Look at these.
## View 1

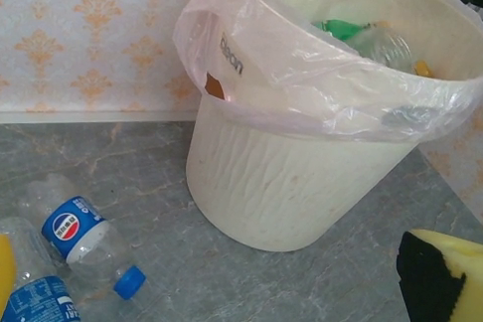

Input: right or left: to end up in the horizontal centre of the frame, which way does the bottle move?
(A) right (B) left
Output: A
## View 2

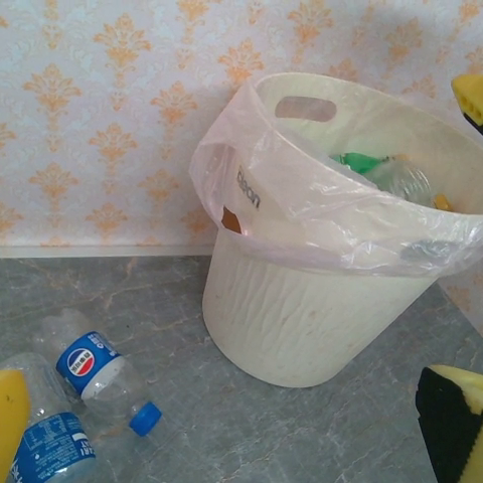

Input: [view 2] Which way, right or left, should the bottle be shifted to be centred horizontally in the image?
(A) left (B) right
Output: B
